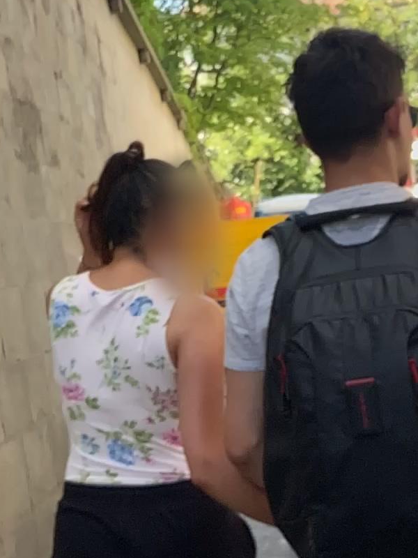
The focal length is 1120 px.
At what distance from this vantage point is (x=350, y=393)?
1.56 meters

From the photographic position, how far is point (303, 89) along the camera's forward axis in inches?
72.6

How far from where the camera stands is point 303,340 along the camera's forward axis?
5.32 feet

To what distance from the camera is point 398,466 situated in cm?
155

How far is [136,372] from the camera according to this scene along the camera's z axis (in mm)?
2038

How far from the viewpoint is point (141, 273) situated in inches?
84.2

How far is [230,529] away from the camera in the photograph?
2.09 meters

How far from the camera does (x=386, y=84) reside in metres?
1.82

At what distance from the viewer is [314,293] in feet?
5.43

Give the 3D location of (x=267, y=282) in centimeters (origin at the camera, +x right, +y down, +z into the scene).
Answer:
(9, 1, 176)
